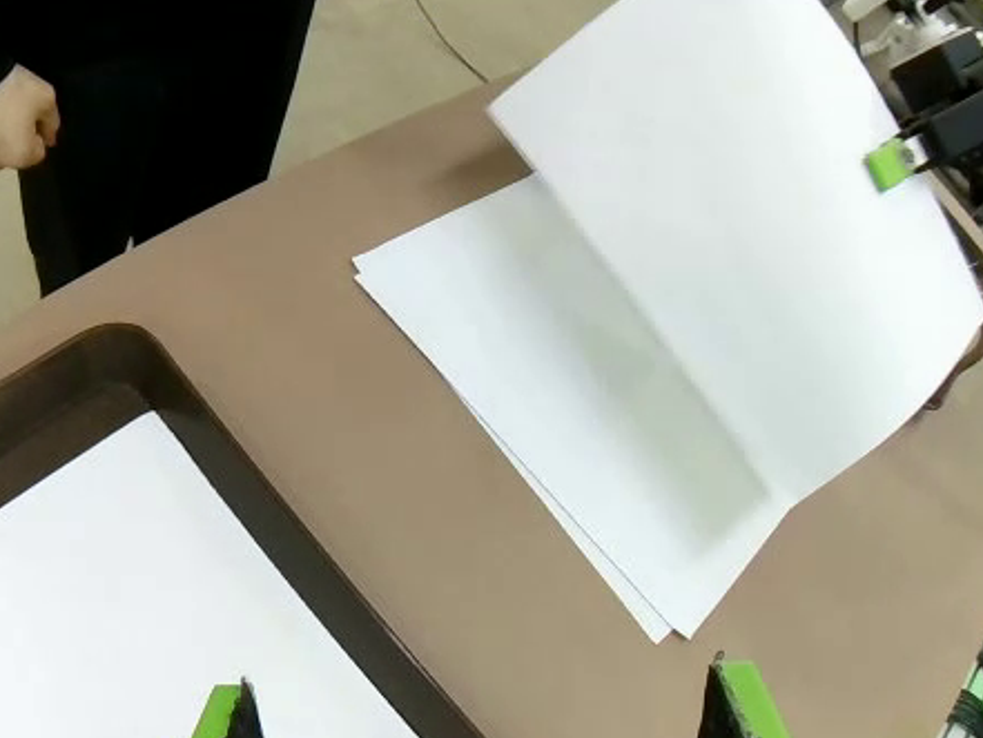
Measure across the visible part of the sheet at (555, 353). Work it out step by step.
Real span ≈ 30.2 cm
Opposite edges: (437, 218), (743, 567)
Span in the image = sqrt((743 - 437)^2 + (567 - 218)^2) = 464 px
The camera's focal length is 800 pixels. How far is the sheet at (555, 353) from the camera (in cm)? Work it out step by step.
Depth = focal length * real span / span in the image = 800 * 30.2 / 464 = 52.1 cm
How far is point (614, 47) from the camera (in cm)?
38.6
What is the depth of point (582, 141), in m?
0.409
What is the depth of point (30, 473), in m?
0.378
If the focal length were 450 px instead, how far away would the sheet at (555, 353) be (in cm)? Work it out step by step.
Depth = focal length * real span / span in the image = 450 * 30.2 / 464 = 29.3 cm
